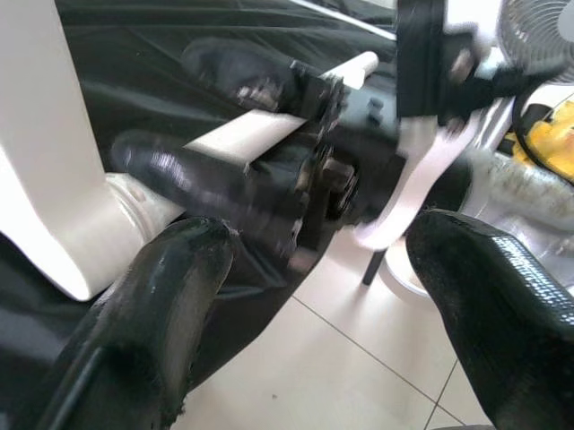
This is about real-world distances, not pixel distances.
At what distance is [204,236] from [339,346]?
2.771 ft

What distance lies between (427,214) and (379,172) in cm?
3.3

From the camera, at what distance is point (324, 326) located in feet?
2.878

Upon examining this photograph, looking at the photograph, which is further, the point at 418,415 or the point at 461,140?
the point at 418,415

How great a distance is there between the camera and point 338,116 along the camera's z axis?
120 mm

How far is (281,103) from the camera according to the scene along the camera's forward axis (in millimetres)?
151

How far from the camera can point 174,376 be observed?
6.5 cm

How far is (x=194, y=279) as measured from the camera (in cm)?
7.3

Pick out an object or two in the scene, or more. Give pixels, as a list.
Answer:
- fan [538, 26]

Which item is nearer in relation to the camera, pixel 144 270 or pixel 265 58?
pixel 144 270

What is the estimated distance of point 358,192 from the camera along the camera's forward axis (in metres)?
0.133

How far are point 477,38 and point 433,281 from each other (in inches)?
2.50

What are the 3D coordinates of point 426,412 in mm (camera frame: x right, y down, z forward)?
(300, 439, 802)

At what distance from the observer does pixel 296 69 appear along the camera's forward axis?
0.148 meters

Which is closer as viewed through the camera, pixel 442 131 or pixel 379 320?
pixel 442 131

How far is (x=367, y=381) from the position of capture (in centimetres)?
82.8

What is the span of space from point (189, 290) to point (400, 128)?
8.3 cm

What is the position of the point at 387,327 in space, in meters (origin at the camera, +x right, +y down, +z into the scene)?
(0.235, 0.274, 0.881)
